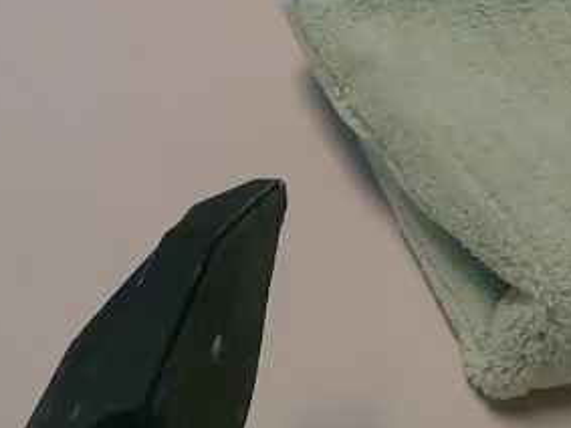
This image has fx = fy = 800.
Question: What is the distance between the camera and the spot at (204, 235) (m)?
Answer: Close to 0.103 metres.

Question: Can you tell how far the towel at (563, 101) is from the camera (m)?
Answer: Roughly 0.205 metres from the viewpoint.

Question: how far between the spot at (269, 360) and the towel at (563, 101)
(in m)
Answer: I get 0.102 metres.

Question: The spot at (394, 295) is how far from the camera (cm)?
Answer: It's about 19.7 centimetres away.

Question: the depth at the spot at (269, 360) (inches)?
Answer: About 7.3 inches.

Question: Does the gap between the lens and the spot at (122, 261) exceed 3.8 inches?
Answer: Yes.

